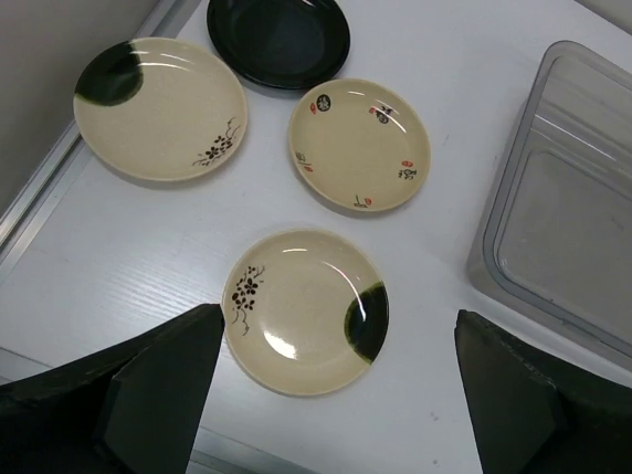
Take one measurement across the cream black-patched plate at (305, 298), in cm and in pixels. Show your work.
Real span: about 15.1 cm
Opposite edges: (304, 230), (304, 395)
Span in pixels = 395 - 230 = 165 px
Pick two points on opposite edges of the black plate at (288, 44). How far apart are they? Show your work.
Real span: about 14.4 cm
Opposite edges: (213, 44), (349, 44)
Span in pixels = 349 - 213 = 136 px
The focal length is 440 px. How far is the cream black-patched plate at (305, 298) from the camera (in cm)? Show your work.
Depth = focal length * real span / span in pixels = 440 * 15.1 / 165 = 40.3 cm
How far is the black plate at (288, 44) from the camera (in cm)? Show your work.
Depth = focal length * real span / span in pixels = 440 * 14.4 / 136 = 46.6 cm
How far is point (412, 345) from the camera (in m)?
0.424
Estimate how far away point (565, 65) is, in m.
0.471
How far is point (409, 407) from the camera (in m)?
0.409
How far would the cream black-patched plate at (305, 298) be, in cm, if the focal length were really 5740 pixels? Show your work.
Depth = focal length * real span / span in pixels = 5740 * 15.1 / 165 = 525.3 cm
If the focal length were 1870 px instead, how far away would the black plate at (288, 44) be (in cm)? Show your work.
Depth = focal length * real span / span in pixels = 1870 * 14.4 / 136 = 198.0 cm
